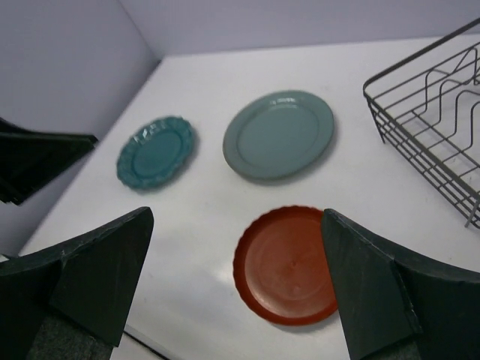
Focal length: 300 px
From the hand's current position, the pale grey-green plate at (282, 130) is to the right.
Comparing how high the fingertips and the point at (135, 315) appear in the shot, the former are higher.
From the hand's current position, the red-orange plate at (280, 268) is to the right.
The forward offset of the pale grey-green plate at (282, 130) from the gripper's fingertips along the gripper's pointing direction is 35.9 centimetres.
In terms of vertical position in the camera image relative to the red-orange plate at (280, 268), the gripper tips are further up.
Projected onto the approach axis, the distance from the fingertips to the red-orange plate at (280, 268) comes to 9.6 centimetres.
